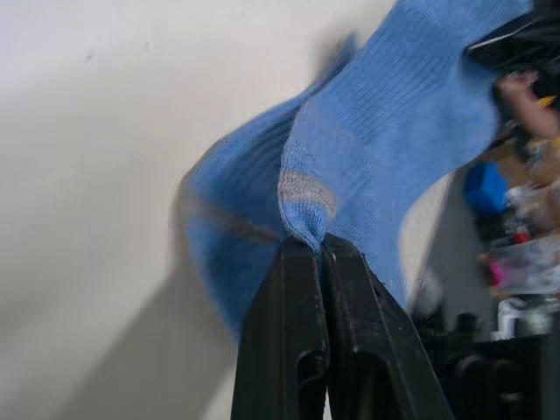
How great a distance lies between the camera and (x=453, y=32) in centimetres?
15.1

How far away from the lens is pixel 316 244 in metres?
0.084

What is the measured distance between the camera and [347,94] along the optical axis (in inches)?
5.77

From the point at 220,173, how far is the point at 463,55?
0.410ft

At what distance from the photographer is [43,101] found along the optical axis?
0.310 feet

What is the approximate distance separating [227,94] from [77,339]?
9.6 cm

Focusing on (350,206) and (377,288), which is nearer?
(377,288)

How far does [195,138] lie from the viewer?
0.387ft

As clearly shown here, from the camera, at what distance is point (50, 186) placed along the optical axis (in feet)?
0.293

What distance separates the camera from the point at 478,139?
17.3 centimetres

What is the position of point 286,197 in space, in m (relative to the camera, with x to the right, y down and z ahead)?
(0.002, -0.003, 0.097)

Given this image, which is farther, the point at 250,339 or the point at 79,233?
the point at 79,233

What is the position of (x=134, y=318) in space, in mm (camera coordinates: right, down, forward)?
(-38, 29, 90)

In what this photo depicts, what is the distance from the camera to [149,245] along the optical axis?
0.098 metres

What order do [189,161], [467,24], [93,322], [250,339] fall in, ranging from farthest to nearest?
1. [467,24]
2. [189,161]
3. [93,322]
4. [250,339]

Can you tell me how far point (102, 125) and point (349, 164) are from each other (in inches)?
3.52

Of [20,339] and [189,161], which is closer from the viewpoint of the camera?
[20,339]

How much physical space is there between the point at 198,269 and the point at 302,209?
0.036 m

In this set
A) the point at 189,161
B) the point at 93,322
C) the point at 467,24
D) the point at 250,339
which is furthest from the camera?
the point at 467,24

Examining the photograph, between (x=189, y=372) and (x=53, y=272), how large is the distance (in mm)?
43

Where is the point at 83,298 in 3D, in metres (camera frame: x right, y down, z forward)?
(-0.049, 0.023, 0.085)

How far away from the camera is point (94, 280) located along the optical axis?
0.088 meters

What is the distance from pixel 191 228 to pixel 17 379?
0.053 meters
